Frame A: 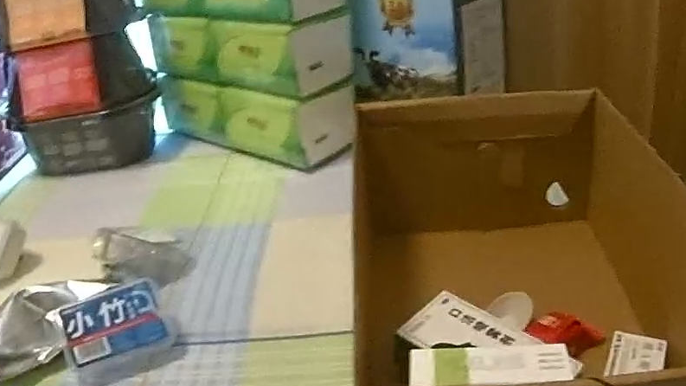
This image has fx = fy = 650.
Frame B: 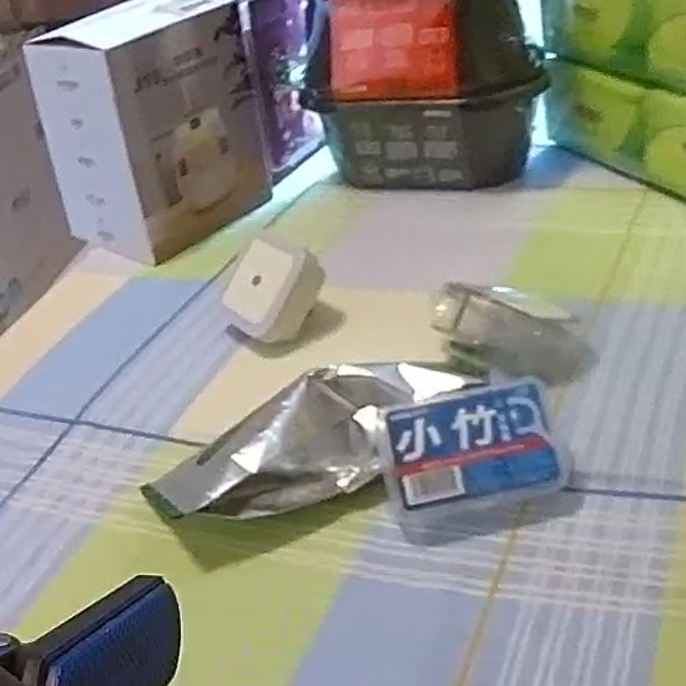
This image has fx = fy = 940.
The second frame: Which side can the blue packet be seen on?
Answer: right
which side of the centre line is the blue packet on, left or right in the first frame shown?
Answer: left
